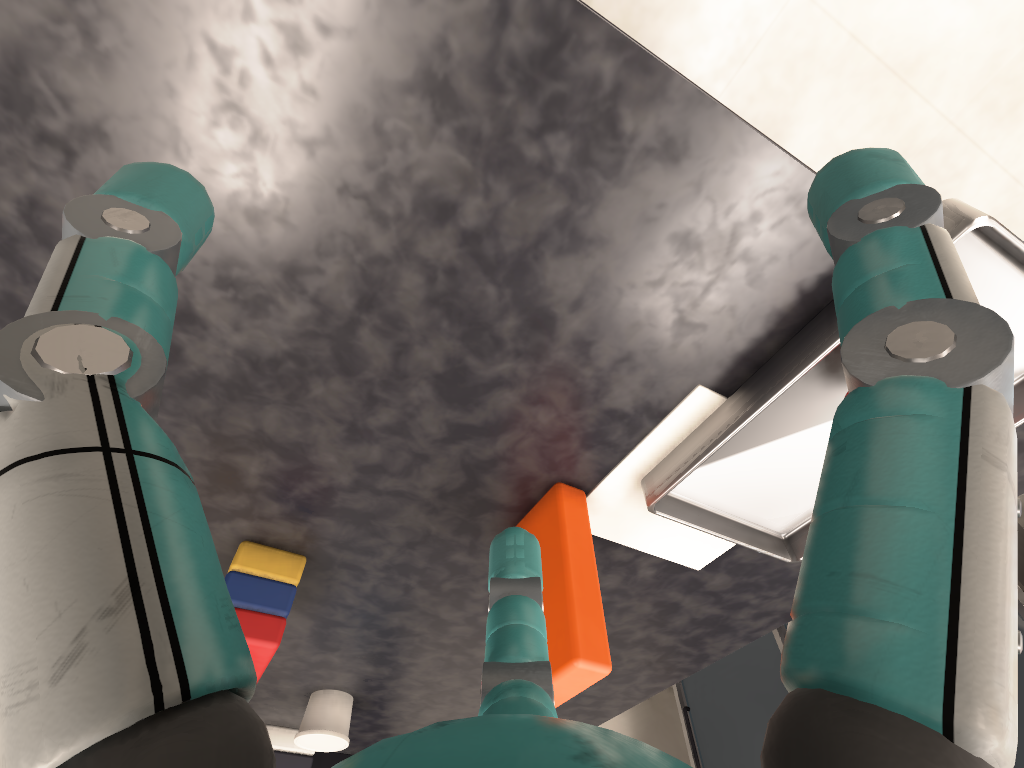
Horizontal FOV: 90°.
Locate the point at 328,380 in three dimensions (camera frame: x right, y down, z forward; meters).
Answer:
(-0.210, -0.004, 0.589)

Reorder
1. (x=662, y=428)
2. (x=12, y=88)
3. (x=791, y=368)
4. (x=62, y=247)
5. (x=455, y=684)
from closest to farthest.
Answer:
1. (x=62, y=247)
2. (x=12, y=88)
3. (x=791, y=368)
4. (x=662, y=428)
5. (x=455, y=684)

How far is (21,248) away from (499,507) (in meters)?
0.595

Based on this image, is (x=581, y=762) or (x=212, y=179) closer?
(x=581, y=762)

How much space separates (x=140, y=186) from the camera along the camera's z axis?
0.308 feet

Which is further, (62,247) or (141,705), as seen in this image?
(62,247)

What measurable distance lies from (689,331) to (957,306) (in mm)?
505

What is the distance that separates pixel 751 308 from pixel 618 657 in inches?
32.47

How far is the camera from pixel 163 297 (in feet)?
0.271

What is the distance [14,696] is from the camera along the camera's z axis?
0.044 meters

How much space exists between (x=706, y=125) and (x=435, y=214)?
0.791 ft

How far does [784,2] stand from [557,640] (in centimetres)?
138.1

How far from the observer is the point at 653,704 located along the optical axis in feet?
11.064

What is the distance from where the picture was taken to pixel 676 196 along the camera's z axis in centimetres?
46.1

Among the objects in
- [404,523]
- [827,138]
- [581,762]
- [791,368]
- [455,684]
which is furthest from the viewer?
[827,138]

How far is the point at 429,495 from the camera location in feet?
2.364

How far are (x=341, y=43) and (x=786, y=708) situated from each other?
46.7 cm

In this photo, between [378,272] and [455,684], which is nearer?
[378,272]

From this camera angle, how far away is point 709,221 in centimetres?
47.6

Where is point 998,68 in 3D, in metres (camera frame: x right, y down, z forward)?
(1.158, -0.751, 1.226)

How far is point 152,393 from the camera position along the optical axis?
68mm

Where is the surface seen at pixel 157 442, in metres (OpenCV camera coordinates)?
(-0.043, 0.007, 0.062)

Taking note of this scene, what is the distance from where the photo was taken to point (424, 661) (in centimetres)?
105.7
